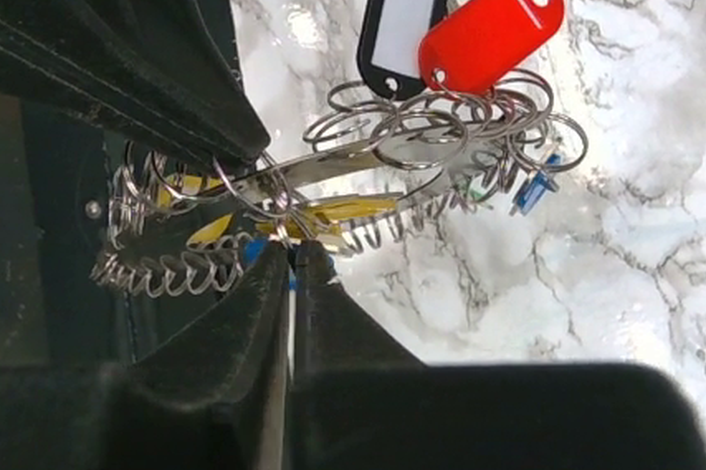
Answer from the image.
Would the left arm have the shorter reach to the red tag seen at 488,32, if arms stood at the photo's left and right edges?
No.
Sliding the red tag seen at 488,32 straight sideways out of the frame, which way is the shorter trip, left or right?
Right.
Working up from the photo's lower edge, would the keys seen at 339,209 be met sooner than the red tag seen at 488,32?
Yes.
